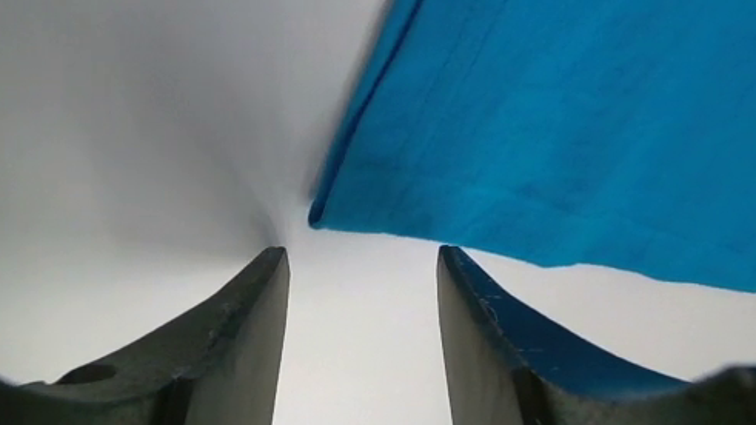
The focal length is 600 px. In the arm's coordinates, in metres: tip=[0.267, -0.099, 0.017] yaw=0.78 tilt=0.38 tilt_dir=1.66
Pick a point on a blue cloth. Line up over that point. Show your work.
Blue cloth: at (610, 76)
Spot straight below the gripper: (350, 237)
Gap right in the image ≈ 0.064 m
Gap up in the image ≈ 0.039 m
Image right, in the arm's axes = (cos(yaw), sin(yaw)) = (cos(0.78), sin(0.78)) = (0.711, 0.703)
Image up, in the arm's axes = (-sin(yaw), cos(yaw)) = (-0.703, 0.711)
Move = gap right · image right + gap up · image up = 0.064 · (0.711, 0.703) + 0.039 · (-0.703, 0.711) = (0.018, 0.073) m
Target = tip + move = (0.267, -0.099) + (0.018, 0.073) = (0.285, -0.026) m
Distance to move = √(0.018² + 0.073²) = 0.075 m
Lined up to begin with (within 0.02 m)? 0.075 ≥ 0.02, so no
